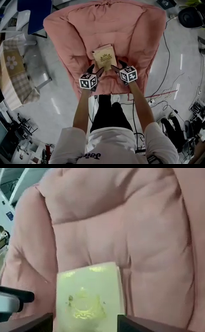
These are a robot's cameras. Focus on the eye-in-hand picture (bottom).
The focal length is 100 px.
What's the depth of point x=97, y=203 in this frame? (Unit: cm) 21.1 centimeters.
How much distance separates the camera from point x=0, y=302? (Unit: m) 0.069 meters.
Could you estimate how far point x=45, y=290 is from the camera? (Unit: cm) 24.8 centimeters.
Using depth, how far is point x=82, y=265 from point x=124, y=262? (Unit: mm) 103 millimeters.
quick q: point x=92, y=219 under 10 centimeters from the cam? Nope.
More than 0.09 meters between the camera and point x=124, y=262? Yep.
